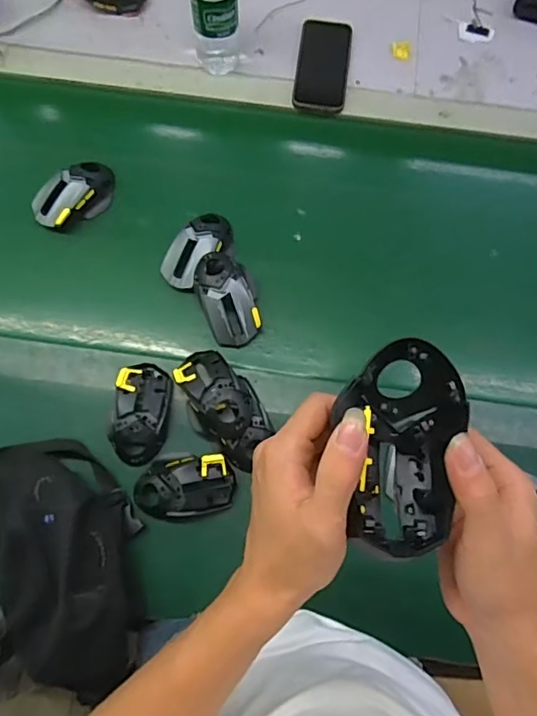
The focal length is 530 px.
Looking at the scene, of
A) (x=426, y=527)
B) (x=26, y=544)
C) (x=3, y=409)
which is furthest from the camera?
(x=3, y=409)

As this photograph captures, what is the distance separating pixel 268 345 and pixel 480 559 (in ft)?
1.424

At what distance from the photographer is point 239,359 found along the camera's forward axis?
66.9 centimetres

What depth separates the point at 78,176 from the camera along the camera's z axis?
701mm

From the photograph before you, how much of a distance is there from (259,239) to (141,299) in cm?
17.8

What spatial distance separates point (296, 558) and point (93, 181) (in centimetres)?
60.6

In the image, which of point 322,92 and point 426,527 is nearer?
point 426,527

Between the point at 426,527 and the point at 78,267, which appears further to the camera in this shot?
the point at 78,267

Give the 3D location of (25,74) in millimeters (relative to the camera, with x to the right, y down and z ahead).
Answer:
(-355, -415, 773)

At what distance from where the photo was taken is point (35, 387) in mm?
657

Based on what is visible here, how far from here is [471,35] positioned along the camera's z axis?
802 mm

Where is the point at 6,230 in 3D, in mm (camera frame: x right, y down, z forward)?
(-350, -170, 704)

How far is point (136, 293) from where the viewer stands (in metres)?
0.712

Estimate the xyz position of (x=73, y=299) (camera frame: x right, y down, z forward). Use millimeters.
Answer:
(-258, -77, 700)

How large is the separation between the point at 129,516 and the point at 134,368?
6.84 inches

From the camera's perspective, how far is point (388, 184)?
73.4 centimetres

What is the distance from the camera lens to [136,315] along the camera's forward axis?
704 mm

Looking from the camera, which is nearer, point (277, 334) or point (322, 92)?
point (277, 334)

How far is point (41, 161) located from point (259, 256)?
0.331 m

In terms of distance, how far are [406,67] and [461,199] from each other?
22.5cm

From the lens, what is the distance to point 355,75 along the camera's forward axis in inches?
30.76

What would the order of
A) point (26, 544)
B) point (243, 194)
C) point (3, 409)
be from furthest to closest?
point (243, 194) → point (3, 409) → point (26, 544)

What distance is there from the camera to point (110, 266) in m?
0.718
